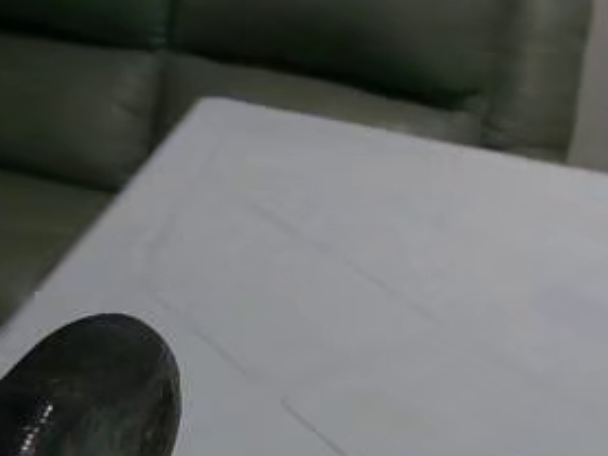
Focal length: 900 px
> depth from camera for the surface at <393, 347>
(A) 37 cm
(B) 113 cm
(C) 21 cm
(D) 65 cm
(A) 37 cm
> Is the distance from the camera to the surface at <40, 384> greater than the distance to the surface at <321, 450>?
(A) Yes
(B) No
(B) No
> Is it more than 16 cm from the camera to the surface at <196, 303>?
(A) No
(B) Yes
(B) Yes
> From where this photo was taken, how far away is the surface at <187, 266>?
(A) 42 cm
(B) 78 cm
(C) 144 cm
(A) 42 cm
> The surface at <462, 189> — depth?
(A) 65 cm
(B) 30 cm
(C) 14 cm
(A) 65 cm
